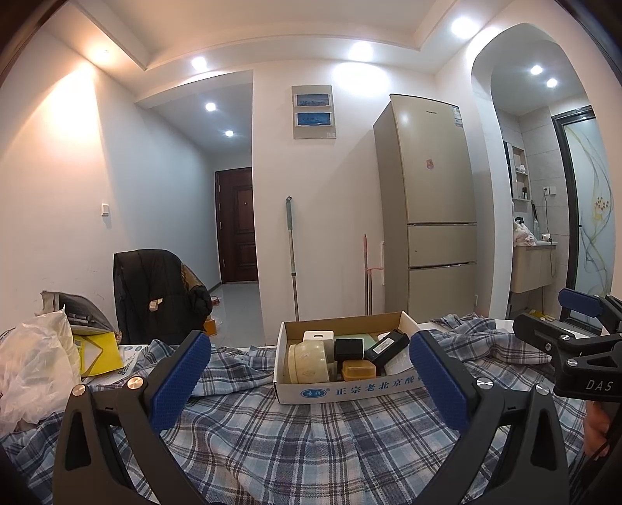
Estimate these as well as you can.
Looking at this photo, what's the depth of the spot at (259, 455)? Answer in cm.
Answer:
18.4 centimeters
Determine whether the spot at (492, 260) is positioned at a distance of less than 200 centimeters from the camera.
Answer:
yep
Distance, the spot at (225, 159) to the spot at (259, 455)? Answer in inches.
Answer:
184.8 inches
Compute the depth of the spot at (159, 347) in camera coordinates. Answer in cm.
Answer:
35.3 centimeters
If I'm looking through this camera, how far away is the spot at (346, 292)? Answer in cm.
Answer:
176.2 centimeters
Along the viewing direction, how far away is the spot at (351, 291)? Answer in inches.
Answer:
69.4 inches
